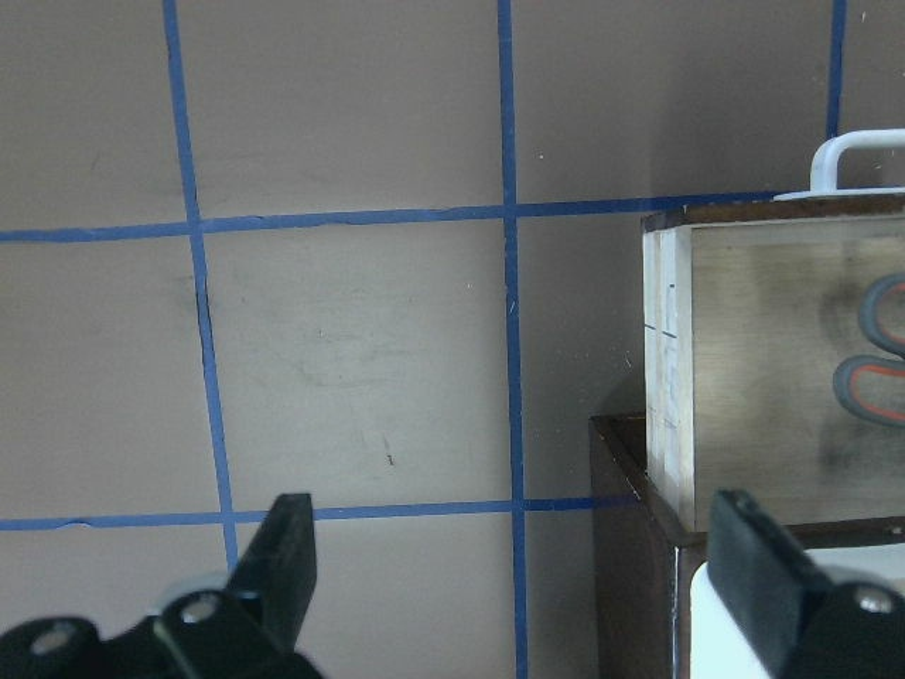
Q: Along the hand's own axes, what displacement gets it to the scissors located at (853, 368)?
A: 0.212 meters right; 0.026 meters down; 0.232 meters forward.
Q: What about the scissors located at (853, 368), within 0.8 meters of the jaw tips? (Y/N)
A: Y.
